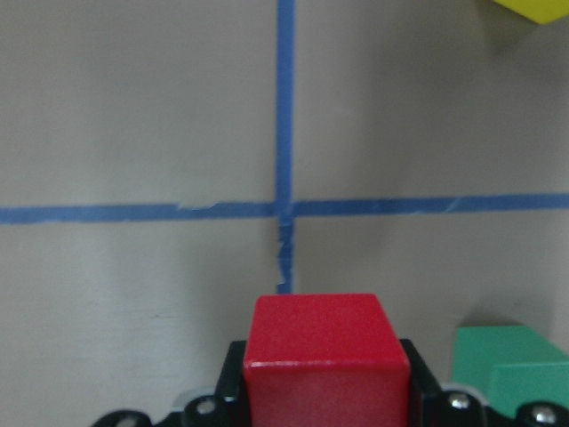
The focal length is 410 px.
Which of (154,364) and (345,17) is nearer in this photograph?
(345,17)

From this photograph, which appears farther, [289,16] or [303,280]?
[303,280]

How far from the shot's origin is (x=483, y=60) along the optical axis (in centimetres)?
23.8

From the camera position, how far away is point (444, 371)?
273 mm

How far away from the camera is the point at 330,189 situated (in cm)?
24.7

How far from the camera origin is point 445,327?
267 mm

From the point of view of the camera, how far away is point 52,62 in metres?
0.225

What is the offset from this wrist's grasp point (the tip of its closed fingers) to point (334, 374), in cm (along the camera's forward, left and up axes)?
(-3.5, -0.2, 0.9)

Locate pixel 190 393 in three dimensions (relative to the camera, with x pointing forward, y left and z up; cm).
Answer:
(25.3, 5.9, -10.9)

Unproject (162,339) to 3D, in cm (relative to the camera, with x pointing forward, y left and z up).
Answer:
(25.7, 7.8, -7.7)

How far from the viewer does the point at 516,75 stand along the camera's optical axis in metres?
0.241

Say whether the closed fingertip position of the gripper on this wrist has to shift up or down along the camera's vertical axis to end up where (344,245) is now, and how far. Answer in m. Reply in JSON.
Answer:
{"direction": "up", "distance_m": 0.039}

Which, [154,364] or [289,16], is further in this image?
[154,364]

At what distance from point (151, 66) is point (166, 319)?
0.490 feet

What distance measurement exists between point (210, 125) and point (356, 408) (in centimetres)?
16.8

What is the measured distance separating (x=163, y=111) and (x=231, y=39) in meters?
0.055

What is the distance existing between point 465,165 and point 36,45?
0.253 metres

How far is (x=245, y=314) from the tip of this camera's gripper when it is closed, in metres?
0.105

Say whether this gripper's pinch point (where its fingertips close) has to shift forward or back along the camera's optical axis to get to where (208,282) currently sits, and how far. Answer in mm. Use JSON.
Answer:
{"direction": "forward", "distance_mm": 92}

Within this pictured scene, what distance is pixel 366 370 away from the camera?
12.6cm

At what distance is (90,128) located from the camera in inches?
9.14

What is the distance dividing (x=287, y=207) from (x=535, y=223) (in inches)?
6.15

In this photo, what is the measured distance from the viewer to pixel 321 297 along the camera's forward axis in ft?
0.548

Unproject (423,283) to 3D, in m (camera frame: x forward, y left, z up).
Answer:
(0.261, -0.087, -0.043)

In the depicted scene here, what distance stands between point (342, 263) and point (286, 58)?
0.125 meters
